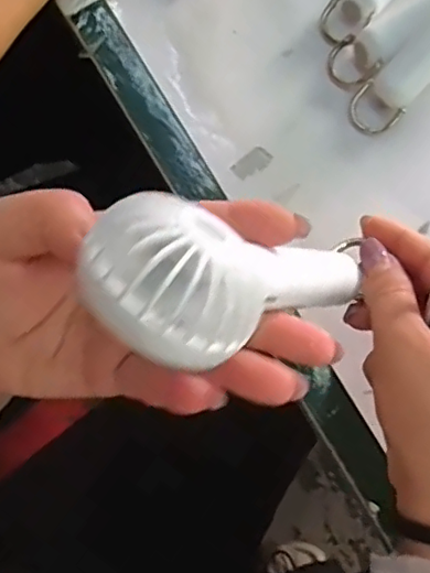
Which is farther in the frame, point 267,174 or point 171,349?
point 267,174

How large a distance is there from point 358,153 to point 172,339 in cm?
23.1

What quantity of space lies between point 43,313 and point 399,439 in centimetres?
14.6

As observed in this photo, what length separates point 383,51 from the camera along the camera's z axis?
1.217ft

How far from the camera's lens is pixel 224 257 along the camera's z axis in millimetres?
203

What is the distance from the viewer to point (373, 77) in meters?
0.37

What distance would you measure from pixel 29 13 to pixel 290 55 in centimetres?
15.6

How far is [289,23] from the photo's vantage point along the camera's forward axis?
0.40 m

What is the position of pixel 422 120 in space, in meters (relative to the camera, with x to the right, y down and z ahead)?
(0.122, -0.097, 0.376)

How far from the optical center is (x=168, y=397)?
0.768 feet

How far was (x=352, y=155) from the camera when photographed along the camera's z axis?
372 mm

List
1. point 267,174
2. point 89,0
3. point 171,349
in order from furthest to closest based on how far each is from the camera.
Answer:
point 89,0 > point 267,174 > point 171,349

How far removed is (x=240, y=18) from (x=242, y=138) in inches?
3.27

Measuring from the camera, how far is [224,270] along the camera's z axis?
8.04 inches

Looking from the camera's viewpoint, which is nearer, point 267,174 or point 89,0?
point 267,174

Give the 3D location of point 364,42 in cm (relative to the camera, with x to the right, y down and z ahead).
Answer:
(8.7, -14.2, 37.5)

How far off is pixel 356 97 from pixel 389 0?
0.07 meters

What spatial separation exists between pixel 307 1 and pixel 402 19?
6.3 centimetres

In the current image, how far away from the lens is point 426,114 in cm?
37.7

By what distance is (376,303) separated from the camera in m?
0.27

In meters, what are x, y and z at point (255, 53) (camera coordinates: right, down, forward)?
(0.025, -0.141, 0.393)

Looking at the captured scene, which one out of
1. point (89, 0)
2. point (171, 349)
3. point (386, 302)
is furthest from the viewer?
point (89, 0)

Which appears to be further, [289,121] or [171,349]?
[289,121]
